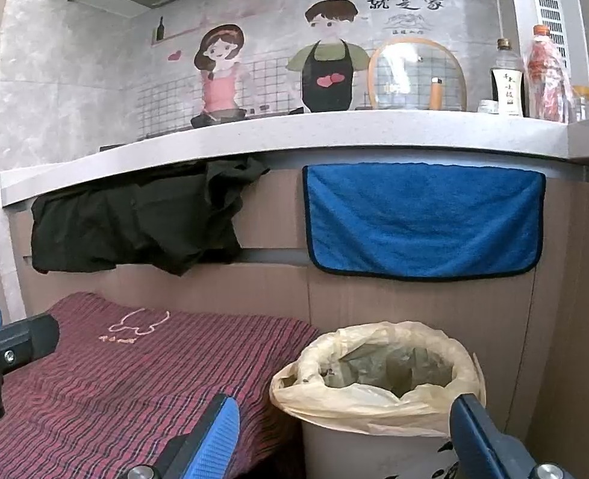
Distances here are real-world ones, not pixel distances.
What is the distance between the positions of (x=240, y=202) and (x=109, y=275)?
1.310 feet

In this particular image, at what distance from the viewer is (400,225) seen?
0.52 metres

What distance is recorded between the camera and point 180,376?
45.1 cm

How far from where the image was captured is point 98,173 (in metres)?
0.68

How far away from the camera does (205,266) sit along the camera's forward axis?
0.66 meters

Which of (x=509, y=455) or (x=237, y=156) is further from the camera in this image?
(x=237, y=156)

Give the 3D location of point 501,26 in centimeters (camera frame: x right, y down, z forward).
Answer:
(58.1, -67.9, 85.8)

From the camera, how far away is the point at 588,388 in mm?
330

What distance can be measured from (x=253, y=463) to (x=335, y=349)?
0.20 m

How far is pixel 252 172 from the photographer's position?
0.53 m

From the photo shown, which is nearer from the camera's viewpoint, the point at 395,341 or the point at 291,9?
the point at 395,341

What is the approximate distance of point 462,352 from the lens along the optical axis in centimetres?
43.5

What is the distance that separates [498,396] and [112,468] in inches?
23.20

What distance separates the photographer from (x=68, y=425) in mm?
338

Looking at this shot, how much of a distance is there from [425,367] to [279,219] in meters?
0.32

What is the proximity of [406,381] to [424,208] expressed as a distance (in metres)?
0.26

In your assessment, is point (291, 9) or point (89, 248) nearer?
point (89, 248)

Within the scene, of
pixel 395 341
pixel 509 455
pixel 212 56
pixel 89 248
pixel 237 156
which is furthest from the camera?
pixel 212 56

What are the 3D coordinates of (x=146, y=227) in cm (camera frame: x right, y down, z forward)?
(-25.9, -2.8, 61.6)

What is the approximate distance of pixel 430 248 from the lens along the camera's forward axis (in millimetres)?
511

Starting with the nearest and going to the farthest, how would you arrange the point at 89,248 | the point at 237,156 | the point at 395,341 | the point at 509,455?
the point at 509,455
the point at 395,341
the point at 237,156
the point at 89,248

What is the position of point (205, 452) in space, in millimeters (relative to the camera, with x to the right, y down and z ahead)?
(-24, 52, 80)

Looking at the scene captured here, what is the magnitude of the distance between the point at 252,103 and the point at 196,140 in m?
0.64
